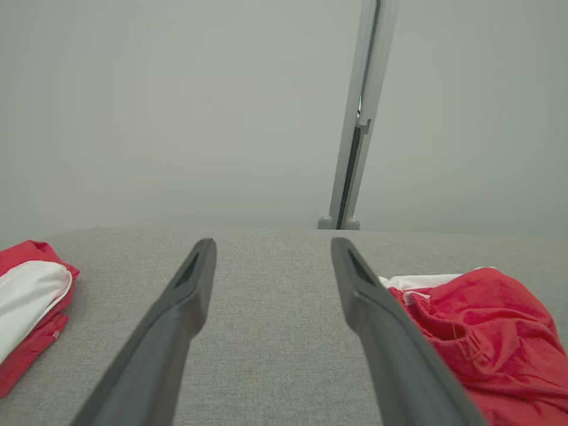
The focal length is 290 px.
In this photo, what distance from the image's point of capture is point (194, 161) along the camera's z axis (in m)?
0.72

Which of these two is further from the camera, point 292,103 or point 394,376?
point 292,103

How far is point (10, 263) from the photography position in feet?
0.89

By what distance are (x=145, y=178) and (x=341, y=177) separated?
0.51 meters

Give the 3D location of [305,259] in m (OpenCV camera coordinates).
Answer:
(0.029, 0.063, 0.388)

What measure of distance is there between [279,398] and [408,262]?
0.26m

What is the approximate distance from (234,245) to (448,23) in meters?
0.65

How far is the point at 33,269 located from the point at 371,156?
69.5 cm

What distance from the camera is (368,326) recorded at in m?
0.07

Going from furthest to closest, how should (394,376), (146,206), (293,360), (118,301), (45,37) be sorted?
(146,206), (45,37), (118,301), (293,360), (394,376)

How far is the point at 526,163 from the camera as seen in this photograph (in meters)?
0.77

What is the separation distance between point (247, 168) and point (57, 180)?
0.48 meters

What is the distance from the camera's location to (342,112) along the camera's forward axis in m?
0.70

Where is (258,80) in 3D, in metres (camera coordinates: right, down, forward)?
(-0.056, -0.295, 0.657)

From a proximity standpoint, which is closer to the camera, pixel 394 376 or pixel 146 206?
pixel 394 376

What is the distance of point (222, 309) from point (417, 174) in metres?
0.66

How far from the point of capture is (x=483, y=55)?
2.127 feet

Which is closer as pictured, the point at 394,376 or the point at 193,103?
the point at 394,376

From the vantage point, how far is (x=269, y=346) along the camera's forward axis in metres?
0.25

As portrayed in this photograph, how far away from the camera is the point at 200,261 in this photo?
0.09m

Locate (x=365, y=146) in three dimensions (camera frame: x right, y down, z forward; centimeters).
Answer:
(20.5, -16.6, 73.2)

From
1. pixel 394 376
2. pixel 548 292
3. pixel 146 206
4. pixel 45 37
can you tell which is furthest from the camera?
pixel 146 206

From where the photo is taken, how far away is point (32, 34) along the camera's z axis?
0.58m
